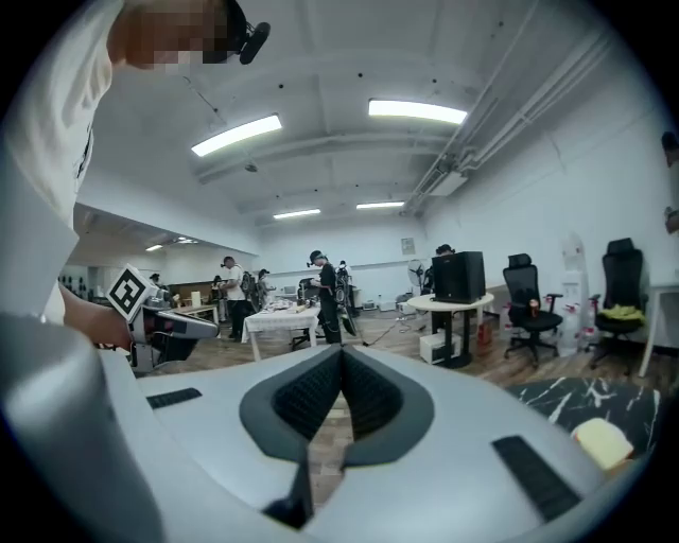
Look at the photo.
Question: What's the straight distance from the spot at pixel (490, 300) over to the spot at pixel (345, 249), in meters? Roughly is fine. Tell me briefly.
Answer: About 4.1 m.

Question: Determine whether the spot at pixel (490, 300) is positioned at a distance of less than 2 m from the camera. Return a boolean.
Answer: true

Question: Report the depth value at the spot at pixel (407, 261). Measure in meters. Roughly is fine. Answer in a sentence.
Answer: It's 4.9 m away.

Question: Camera-to-spot at pixel (345, 249) range, in meters? Roughly is fine. Answer in a sentence.
Answer: It's roughly 5.0 m from the lens.

